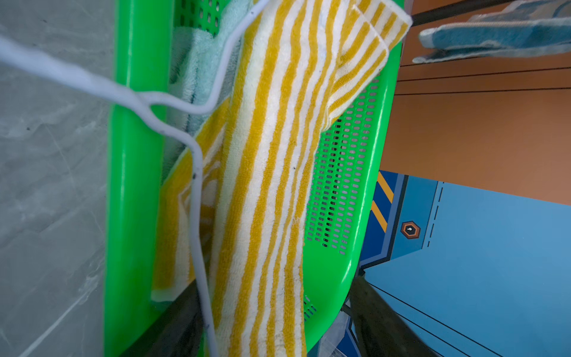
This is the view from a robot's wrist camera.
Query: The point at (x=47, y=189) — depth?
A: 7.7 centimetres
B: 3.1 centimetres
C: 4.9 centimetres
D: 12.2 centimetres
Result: D: 12.2 centimetres
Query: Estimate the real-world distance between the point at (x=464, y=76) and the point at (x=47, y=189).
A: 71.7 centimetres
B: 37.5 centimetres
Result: A: 71.7 centimetres
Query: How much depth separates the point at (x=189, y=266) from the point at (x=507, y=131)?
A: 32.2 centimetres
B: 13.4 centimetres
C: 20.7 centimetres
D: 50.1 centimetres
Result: A: 32.2 centimetres
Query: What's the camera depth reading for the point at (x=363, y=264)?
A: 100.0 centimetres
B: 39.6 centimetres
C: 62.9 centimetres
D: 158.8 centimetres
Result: C: 62.9 centimetres
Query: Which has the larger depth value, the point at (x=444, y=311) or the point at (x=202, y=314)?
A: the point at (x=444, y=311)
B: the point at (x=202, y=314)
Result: A: the point at (x=444, y=311)
